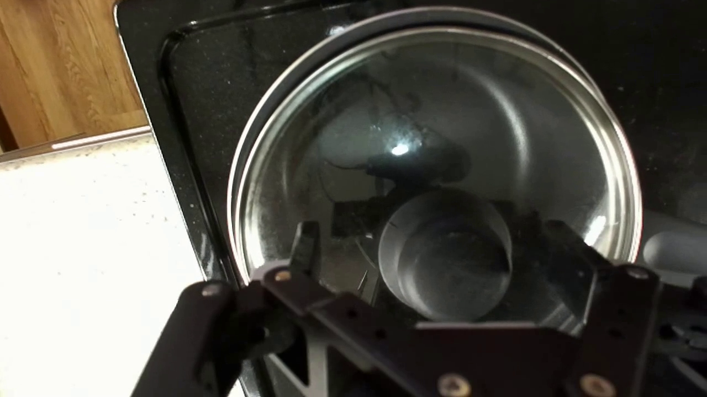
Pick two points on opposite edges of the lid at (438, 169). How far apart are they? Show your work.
Physical span ≈ 18.0 cm
Opposite edges: (264, 127), (639, 219)
Span in the image = sqrt((639 - 264)^2 + (219 - 127)^2) = 386 px
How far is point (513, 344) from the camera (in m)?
0.091
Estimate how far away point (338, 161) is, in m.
0.273
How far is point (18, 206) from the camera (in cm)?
34.6
